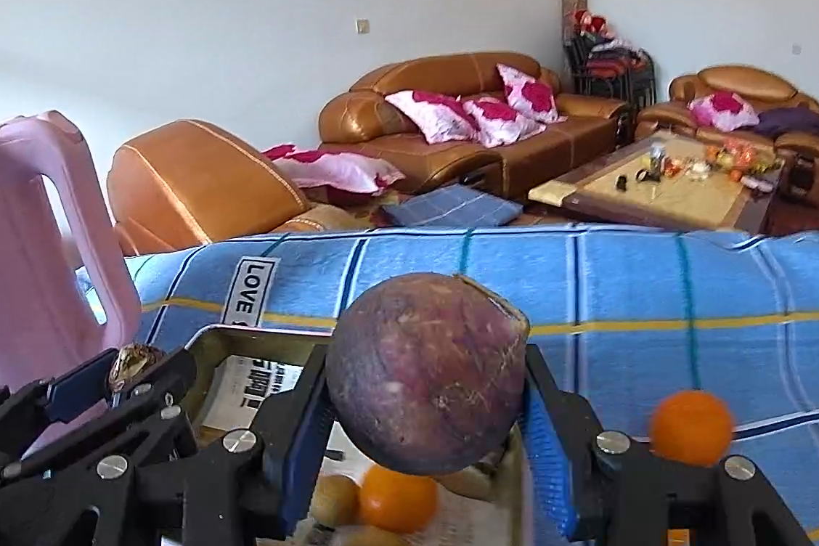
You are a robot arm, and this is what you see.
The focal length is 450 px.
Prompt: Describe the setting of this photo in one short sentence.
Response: It is a living room with brown leather sofas and a low table.

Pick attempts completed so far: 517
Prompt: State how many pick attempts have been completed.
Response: 517 pick attempts have been completed.

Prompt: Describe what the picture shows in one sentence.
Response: A gripper holds a round purple vegetable or fruit above a tray with an orange fruit in it, with brown sofas and pink-and-white cushions in the background.

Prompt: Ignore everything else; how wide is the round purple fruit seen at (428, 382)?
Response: about 1.9 inches

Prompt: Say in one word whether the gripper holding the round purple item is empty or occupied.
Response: Occupied

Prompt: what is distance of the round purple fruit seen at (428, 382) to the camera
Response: about 3.6 inches

